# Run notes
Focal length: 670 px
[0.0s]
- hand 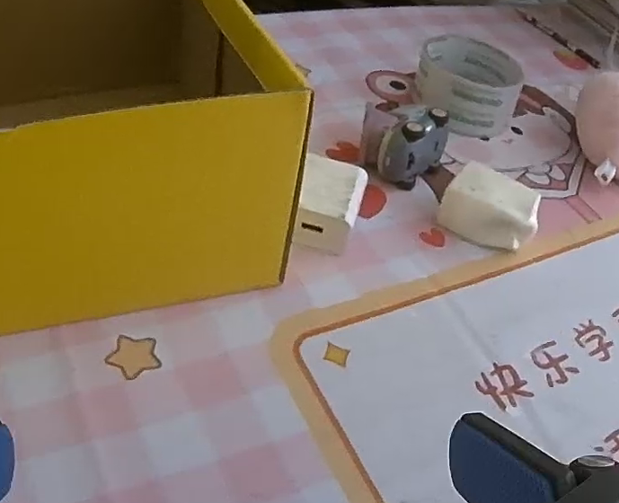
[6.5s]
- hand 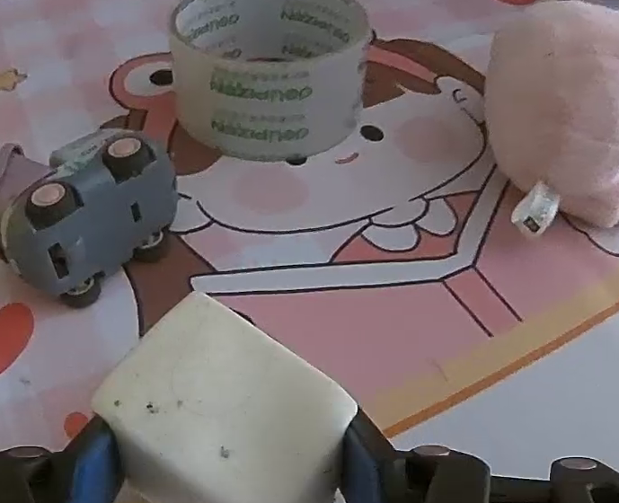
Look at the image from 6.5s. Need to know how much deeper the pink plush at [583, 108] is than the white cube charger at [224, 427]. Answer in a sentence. The camera's distance to the pink plush at [583, 108] is greater than its distance to the white cube charger at [224, 427] by 7.9 centimetres.
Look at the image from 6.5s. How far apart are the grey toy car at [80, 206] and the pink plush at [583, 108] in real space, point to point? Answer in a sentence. The Euclidean distance from the grey toy car at [80, 206] to the pink plush at [583, 108] measures 16.6 centimetres.
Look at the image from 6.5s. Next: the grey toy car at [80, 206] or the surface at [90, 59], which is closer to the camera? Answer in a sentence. Of the surface at [90, 59] and the grey toy car at [80, 206], the one nearer the lens is the grey toy car at [80, 206].
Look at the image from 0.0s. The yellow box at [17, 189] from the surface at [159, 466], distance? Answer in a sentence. The surface at [159, 466] lies at a distance from the yellow box at [17, 189] of about 12.9 centimetres.
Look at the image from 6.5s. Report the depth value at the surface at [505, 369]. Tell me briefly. The depth at the surface at [505, 369] is 20.3 centimetres.
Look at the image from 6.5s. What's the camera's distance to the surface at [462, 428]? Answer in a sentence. The surface at [462, 428] appears at a camera distance of 18.8 centimetres.
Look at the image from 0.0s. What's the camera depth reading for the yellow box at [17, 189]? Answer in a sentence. The z-distance from the camera to the yellow box at [17, 189] is 24.5 centimetres.
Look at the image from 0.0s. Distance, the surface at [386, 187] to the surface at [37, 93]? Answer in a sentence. The straight-line distance between the surface at [386, 187] and the surface at [37, 93] is 25.0 centimetres.
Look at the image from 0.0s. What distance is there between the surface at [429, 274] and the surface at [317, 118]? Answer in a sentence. The distance from the surface at [429, 274] to the surface at [317, 118] is 15.8 centimetres.
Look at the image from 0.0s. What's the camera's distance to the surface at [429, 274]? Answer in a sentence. Relative to the camera, the surface at [429, 274] sits at a depth of 37.4 centimetres.
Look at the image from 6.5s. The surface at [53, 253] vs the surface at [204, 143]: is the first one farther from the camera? no
